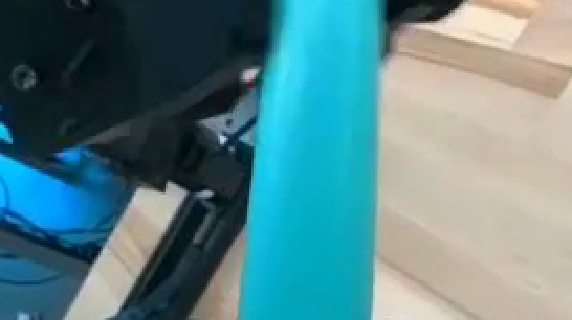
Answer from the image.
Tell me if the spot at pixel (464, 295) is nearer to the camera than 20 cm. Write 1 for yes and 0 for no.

0

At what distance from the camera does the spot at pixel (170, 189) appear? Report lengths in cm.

69.9

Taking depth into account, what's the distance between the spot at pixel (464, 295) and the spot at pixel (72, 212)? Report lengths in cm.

148.1

